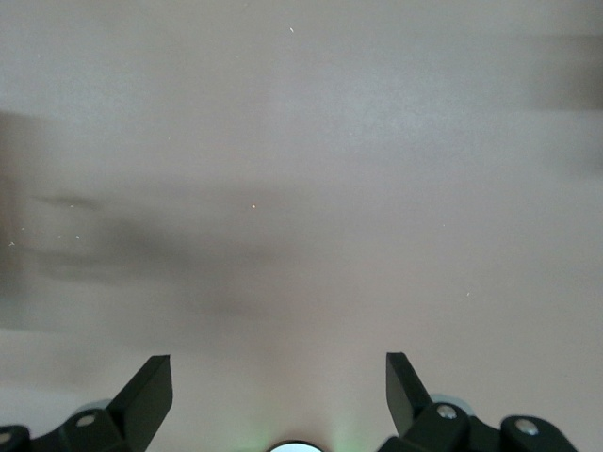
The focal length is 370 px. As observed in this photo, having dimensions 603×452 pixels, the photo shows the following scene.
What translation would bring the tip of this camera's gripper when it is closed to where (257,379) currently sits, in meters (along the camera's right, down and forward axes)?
(-0.075, 0.224, 0.511)

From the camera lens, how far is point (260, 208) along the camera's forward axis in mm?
601

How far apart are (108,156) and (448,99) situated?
545mm

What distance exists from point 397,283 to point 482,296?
14.7cm

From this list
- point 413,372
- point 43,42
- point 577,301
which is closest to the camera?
point 413,372

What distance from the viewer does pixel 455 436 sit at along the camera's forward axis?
0.094 m

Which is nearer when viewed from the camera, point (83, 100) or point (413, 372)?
point (413, 372)

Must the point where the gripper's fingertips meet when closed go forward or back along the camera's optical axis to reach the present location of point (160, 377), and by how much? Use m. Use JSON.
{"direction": "back", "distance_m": 0.025}

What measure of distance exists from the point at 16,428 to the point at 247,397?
644mm

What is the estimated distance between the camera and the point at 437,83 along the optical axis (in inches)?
21.41

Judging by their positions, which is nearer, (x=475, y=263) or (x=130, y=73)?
(x=130, y=73)

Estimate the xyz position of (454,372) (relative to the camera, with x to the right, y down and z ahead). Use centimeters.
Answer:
(27.1, 26.1, 65.1)

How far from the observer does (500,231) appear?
58.9 centimetres

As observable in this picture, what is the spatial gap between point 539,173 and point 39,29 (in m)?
0.803

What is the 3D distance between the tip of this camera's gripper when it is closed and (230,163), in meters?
0.466

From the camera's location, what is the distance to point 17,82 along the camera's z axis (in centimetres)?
57.2

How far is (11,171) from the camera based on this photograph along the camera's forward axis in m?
0.607

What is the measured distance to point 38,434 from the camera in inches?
28.64

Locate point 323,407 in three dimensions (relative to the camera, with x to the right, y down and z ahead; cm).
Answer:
(3.7, 33.8, 68.1)

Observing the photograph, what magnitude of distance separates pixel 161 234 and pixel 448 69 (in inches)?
20.67

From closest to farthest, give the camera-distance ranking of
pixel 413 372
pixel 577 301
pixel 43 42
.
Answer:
pixel 413 372, pixel 43 42, pixel 577 301

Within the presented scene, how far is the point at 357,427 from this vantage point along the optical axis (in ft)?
2.254

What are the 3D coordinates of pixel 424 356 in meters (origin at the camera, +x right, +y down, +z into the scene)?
(0.215, 0.230, 0.647)

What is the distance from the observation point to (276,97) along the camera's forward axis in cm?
56.0

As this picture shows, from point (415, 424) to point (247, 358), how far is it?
0.605 m

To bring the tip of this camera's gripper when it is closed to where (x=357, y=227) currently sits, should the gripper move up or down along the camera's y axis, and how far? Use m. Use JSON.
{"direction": "up", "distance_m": 0.060}

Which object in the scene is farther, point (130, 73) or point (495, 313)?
point (495, 313)
